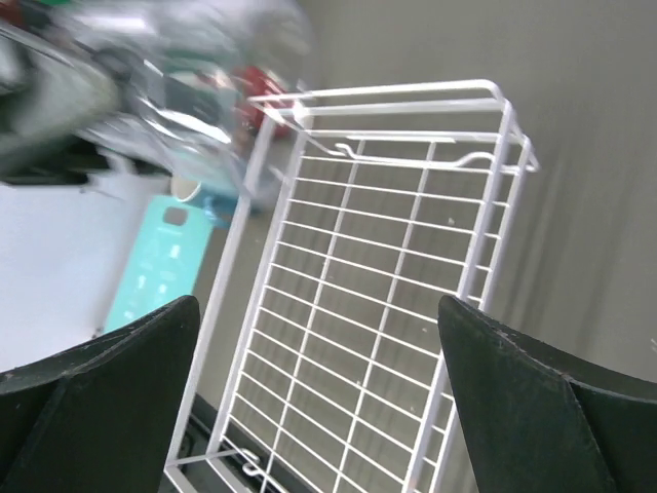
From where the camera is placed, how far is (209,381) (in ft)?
1.789

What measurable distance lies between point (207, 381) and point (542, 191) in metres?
0.466

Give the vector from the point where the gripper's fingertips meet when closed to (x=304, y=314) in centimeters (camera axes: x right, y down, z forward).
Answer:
(-2.4, 5.6, 32.4)

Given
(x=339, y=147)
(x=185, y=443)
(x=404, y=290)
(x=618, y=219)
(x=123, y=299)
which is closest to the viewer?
(x=618, y=219)

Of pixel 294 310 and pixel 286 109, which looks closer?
pixel 286 109

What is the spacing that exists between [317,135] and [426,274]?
0.224 m

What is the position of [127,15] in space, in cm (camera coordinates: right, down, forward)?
(-7.4, -8.6, 14.7)

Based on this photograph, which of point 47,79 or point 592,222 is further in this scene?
point 592,222

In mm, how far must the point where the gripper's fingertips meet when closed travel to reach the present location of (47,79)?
132

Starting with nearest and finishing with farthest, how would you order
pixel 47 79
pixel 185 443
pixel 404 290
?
pixel 47 79 < pixel 404 290 < pixel 185 443

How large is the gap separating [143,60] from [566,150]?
1.096 ft

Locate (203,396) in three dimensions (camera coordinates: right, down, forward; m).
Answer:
(-0.170, 0.200, 0.545)

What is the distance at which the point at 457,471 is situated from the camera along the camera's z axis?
12.85 inches

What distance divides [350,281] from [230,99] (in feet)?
1.025

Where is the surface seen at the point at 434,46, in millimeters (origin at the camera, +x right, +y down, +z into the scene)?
(122, -232, 457)

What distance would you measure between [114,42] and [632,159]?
0.354 meters

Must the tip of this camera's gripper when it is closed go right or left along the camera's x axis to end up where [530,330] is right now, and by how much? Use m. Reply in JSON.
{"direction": "right", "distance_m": 0.166}

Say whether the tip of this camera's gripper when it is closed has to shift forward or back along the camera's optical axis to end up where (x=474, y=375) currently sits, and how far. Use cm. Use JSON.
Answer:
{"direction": "back", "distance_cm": 3.5}

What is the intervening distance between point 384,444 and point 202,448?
27.1cm

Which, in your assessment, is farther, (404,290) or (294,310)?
(294,310)

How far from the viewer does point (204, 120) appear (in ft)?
0.488

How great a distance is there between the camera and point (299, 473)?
16.31 inches

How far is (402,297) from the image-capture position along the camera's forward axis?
400 millimetres

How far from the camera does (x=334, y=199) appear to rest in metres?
0.493

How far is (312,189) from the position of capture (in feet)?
1.707

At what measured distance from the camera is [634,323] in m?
0.281

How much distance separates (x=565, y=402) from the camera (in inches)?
2.82
